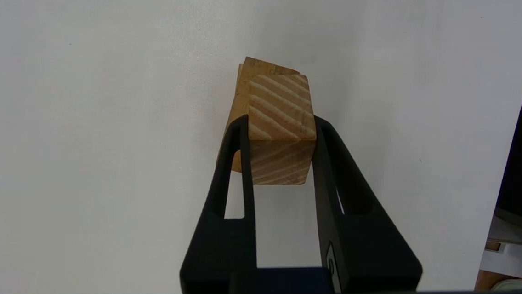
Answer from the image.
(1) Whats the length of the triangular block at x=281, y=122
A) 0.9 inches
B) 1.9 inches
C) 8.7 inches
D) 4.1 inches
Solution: B)
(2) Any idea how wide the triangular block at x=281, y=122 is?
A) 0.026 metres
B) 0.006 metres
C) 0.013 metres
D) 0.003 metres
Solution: A)
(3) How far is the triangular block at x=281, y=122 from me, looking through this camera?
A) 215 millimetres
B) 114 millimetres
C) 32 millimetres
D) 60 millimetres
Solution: B)
